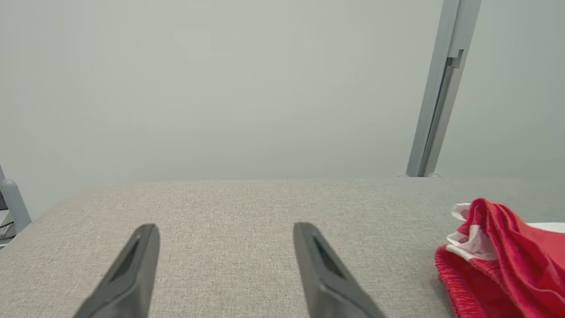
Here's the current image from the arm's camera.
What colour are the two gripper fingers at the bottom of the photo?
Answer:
The gripper fingers are grey.
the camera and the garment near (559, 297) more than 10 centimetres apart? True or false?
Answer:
true
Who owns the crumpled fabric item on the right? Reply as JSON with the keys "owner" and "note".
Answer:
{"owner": null, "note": "The photo doesn't show who owns the fabric item."}
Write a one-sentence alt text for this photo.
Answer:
A robot gripper's two fingers point over a speckled surface, with a crumpled piece of fabric off to the right.
